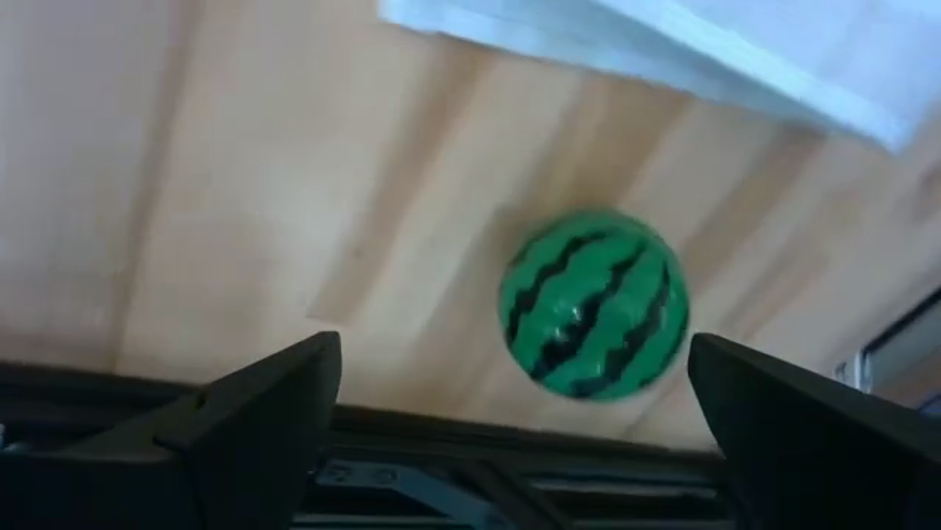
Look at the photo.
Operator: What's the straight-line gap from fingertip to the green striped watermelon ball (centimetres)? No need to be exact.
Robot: about 4 cm
